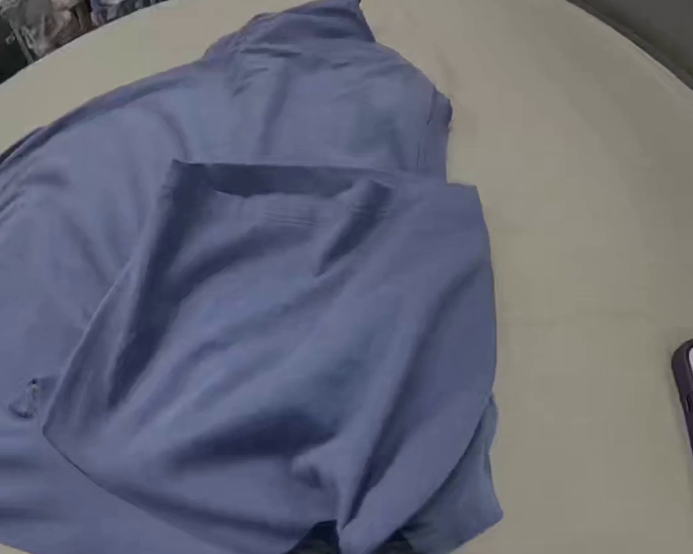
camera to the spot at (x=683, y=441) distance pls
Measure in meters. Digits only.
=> 0.120
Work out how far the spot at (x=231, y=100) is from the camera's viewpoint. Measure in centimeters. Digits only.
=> 25.0
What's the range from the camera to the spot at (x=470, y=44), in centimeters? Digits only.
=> 38.6
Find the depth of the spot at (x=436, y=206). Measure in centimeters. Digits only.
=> 16.2
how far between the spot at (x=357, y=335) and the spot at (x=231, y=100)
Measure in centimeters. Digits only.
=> 21.0
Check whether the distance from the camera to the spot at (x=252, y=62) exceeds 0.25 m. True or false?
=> True.
